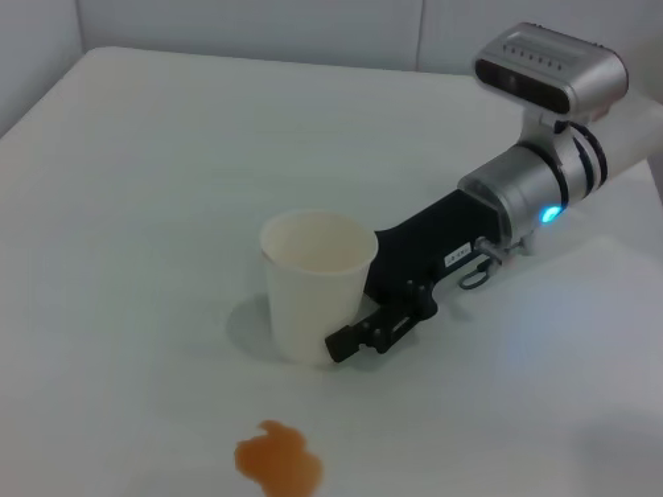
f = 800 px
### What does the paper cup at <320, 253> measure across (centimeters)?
6.1cm

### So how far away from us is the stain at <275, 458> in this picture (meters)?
0.466m

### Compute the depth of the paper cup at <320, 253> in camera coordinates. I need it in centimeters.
51.9cm

